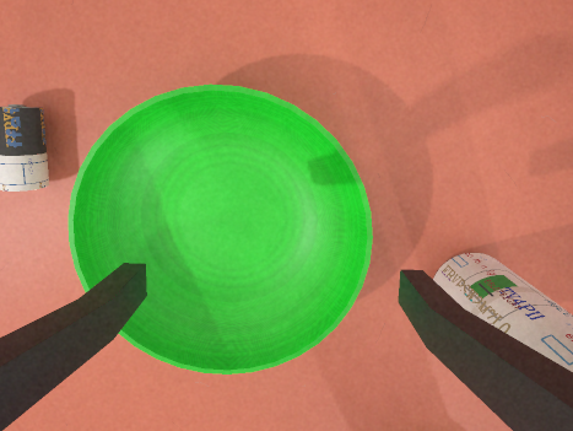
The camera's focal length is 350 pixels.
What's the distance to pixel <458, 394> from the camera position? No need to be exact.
It's about 11 inches away.

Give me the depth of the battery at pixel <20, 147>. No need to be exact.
8 inches from the camera.

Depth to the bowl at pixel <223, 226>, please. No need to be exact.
Its depth is about 9 inches.

